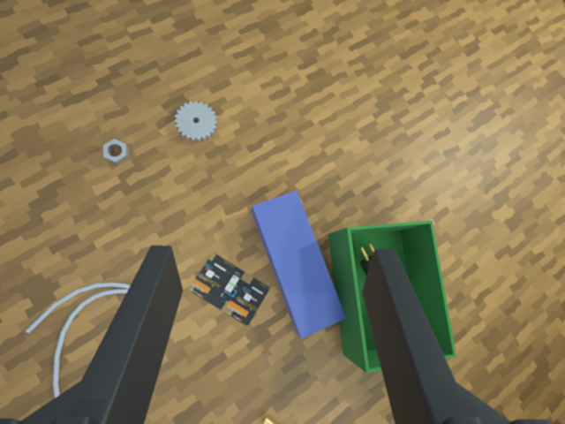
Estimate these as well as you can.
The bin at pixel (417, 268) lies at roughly 16.0 inches from the camera.
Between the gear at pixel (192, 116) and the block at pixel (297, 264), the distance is 9.2 inches.
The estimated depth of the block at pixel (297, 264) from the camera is 14.9 inches.
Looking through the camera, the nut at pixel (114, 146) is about 15.4 inches away.
